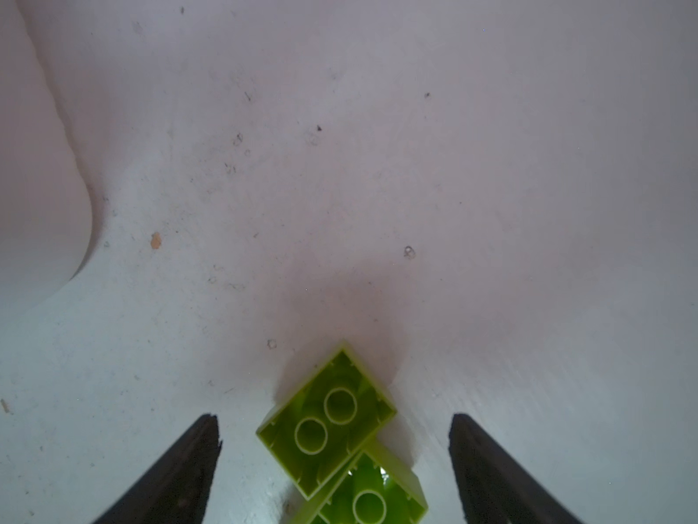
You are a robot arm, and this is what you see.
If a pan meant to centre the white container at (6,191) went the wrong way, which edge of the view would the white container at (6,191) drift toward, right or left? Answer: Left
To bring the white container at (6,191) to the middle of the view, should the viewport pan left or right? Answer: Left
